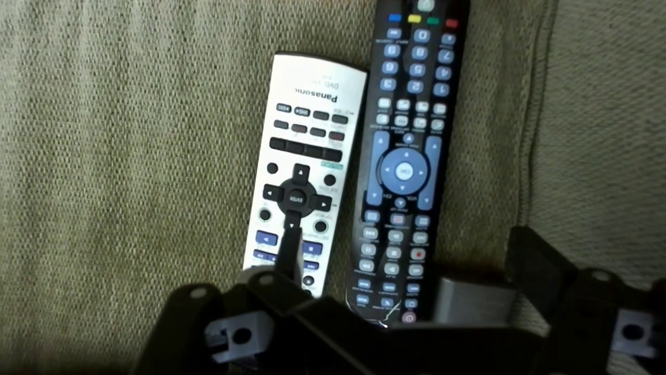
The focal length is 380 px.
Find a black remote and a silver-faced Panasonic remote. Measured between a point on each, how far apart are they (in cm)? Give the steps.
Black remote: pixel (419, 25), depth: about 19.6 cm
Silver-faced Panasonic remote: pixel (318, 85), depth: about 20.5 cm
Gap in the image plane: about 5.9 cm
Depth gap = 20.5 - 19.6 = 0.9 cm
Distance = sqrt(gap in the image plane^2 + depth gap^2) = sqrt(5.9^2 + 0.9^2) = 6.0 cm
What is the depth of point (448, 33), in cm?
19.6
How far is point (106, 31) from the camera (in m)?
0.234
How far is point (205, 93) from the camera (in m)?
0.231
